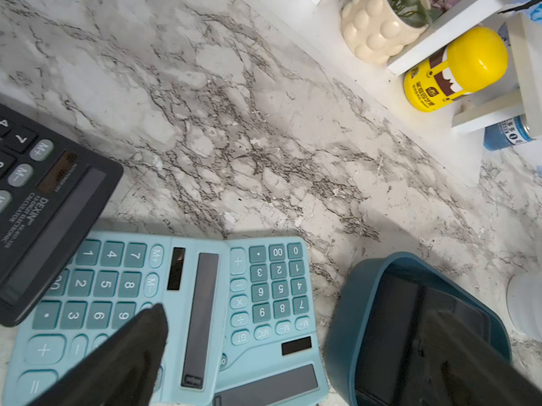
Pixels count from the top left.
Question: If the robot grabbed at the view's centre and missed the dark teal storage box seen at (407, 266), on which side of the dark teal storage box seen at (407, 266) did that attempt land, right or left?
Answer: left

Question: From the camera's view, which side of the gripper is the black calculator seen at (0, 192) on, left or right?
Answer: left

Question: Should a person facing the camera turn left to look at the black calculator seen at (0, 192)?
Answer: no

